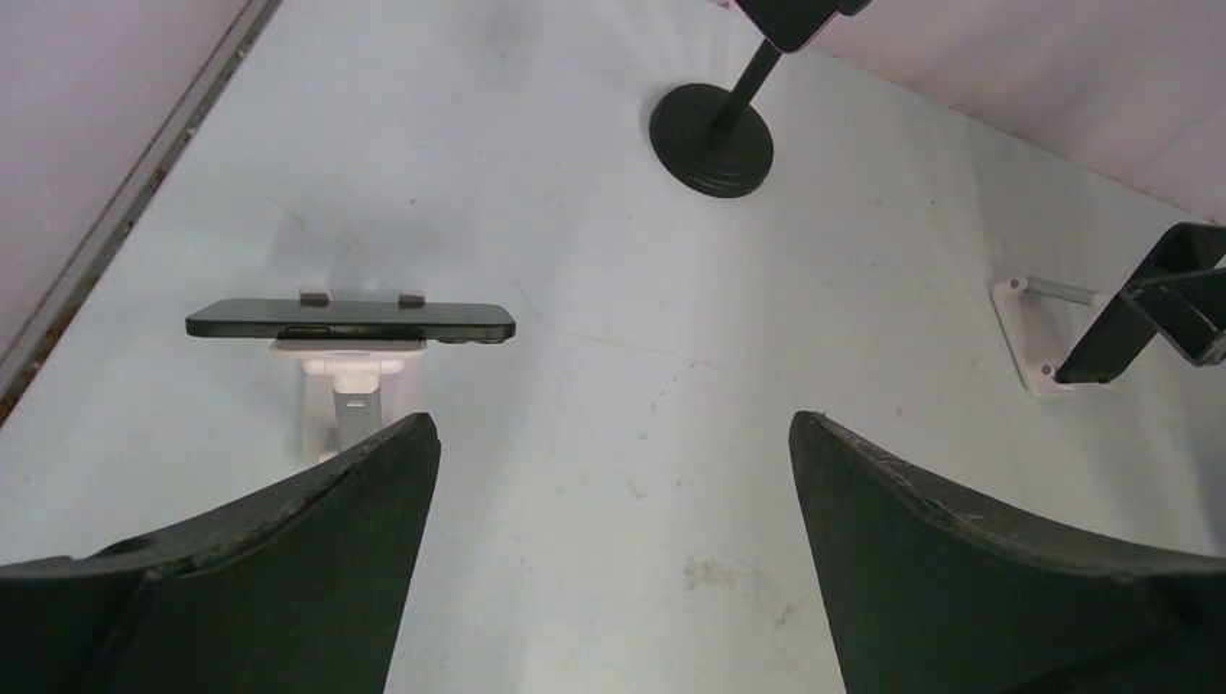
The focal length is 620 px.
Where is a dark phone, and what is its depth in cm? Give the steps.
Position in the image: (273, 318)
Opposite edges: (188, 317), (513, 323)
Apparent size = √((513 − 188)² + (323 − 317)²) = 325 px
Physical size ≈ 14.3 cm
Distance from the camera = focal length × physical size / apparent size = 620 × 14.3 / 325 = 27.3 cm
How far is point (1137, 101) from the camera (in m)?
0.646
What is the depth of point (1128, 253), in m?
0.675
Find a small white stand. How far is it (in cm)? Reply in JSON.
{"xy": [1032, 336], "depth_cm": 56.5}
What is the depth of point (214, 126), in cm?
41.5
